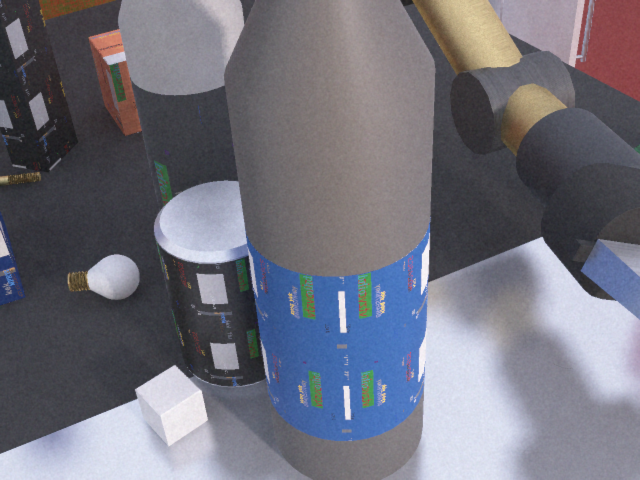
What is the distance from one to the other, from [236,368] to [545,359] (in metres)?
0.192

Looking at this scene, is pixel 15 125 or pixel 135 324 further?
pixel 15 125

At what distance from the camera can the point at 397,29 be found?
325 millimetres

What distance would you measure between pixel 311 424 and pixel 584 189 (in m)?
0.187

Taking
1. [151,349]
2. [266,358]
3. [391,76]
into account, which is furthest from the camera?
[151,349]

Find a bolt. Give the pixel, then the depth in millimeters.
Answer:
(20, 178), 706 millimeters

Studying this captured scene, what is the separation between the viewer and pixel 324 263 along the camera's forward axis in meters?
0.364

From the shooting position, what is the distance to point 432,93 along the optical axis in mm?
346

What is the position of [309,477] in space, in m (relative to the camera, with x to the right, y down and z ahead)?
(-0.006, 0.132, 0.472)

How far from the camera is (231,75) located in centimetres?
34.2

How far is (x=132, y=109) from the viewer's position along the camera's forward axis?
75.2 centimetres

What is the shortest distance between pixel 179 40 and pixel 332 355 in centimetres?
21.1

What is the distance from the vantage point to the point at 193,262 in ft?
1.504

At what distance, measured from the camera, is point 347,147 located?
1.072ft

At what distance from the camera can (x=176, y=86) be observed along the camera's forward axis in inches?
20.01

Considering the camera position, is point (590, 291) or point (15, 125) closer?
point (590, 291)

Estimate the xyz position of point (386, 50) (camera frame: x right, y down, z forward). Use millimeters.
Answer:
(25, -72, 321)

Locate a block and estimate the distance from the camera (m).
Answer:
[171, 405], 0.482 m

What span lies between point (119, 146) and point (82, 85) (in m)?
0.130
